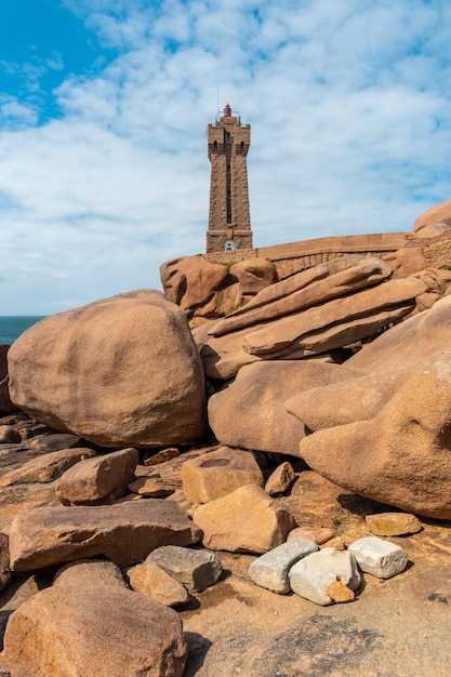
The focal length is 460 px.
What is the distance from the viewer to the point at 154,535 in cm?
484

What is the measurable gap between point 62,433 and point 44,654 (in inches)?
314

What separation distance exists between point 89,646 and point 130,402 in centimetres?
543

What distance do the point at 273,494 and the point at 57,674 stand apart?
3.58 meters

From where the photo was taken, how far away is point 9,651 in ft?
10.9

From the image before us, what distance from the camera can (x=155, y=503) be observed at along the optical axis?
5.61 metres

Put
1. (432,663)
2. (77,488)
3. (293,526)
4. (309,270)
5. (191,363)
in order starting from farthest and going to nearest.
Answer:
(309,270)
(191,363)
(77,488)
(293,526)
(432,663)

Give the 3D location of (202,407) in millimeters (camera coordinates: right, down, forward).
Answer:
(-433, 1311, 8750)

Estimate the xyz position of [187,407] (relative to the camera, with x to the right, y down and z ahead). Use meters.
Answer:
(-0.70, 1.27, 8.48)

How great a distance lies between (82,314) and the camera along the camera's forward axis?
938 centimetres

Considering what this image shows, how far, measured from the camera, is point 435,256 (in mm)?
15719

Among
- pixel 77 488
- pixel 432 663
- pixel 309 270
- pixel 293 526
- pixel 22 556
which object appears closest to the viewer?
pixel 432 663

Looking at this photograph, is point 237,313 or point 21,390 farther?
point 237,313

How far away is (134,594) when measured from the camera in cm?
369

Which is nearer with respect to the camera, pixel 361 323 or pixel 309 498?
pixel 309 498

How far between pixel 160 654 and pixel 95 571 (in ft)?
4.63

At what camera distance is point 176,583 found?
4133 millimetres

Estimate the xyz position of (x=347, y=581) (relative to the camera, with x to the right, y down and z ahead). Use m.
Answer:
(1.03, 2.05, 3.87)

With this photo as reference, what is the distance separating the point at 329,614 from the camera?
3682 millimetres

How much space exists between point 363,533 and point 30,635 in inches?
132

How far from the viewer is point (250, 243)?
3797cm

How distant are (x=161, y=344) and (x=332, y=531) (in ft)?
15.3

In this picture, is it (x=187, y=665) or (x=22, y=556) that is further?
(x=22, y=556)
